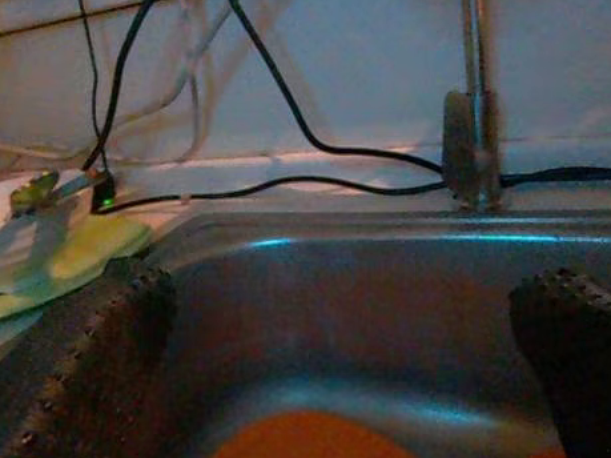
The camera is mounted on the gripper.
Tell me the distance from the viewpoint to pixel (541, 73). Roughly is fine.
41 cm
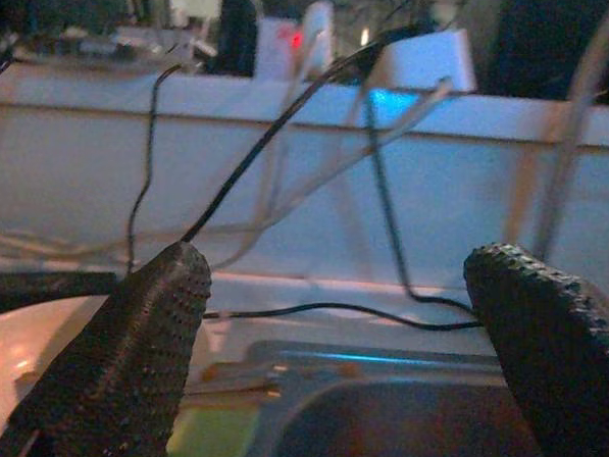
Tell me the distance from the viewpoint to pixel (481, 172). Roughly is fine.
39 cm
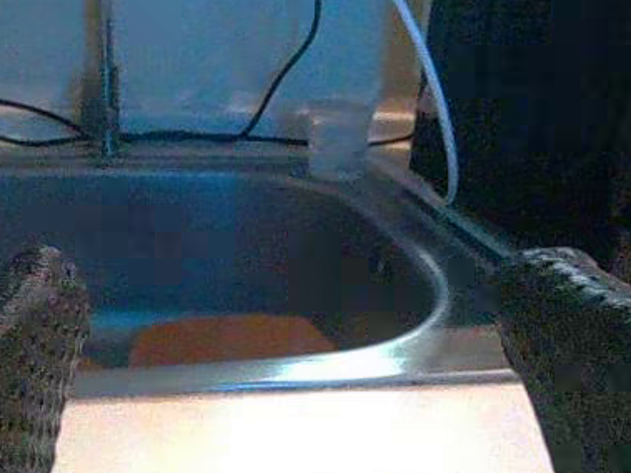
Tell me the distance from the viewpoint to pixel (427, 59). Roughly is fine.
47 cm
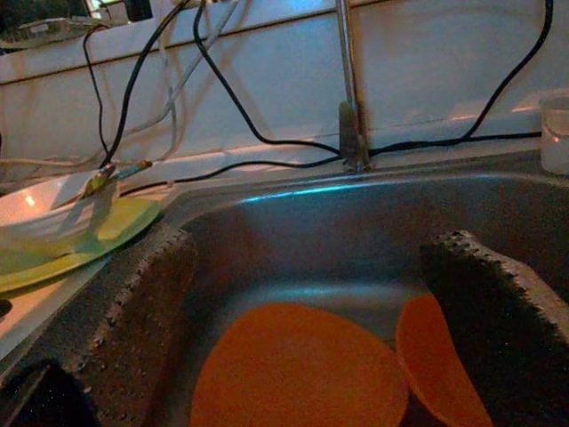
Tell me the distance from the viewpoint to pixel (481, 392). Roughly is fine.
8 cm
